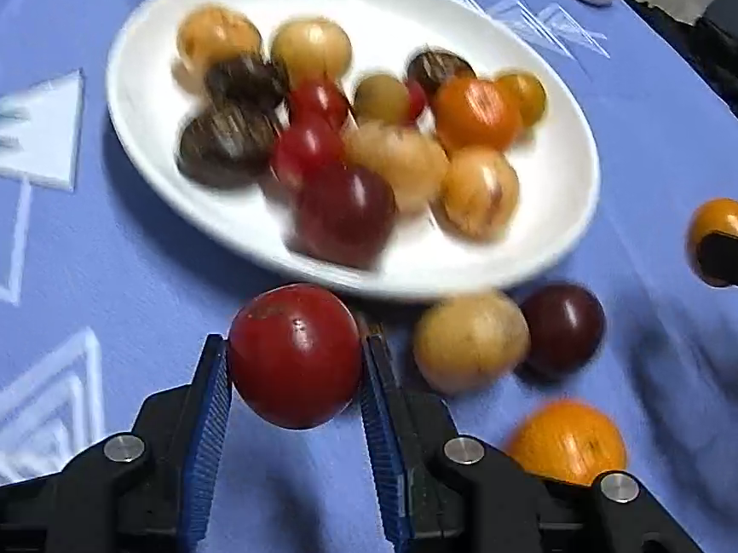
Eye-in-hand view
- Suppose scene points in front of the lens get negative z values. Which object's z is the maximum of the two, the orange-yellow tomato located at (721, 216) or the red fruit located at (295, 339)?
a) the orange-yellow tomato
b) the red fruit
- b) the red fruit
- Scanning the photo from right to left, which object comes up first: the orange-yellow tomato located at (721, 216) or the red fruit located at (295, 339)?
a) the red fruit
b) the orange-yellow tomato
- b) the orange-yellow tomato
- If the picture were rotated 90 degrees to the left, would the orange-yellow tomato located at (721, 216) sit below or above the red fruit located at (295, 339)?
a) below
b) above
- b) above
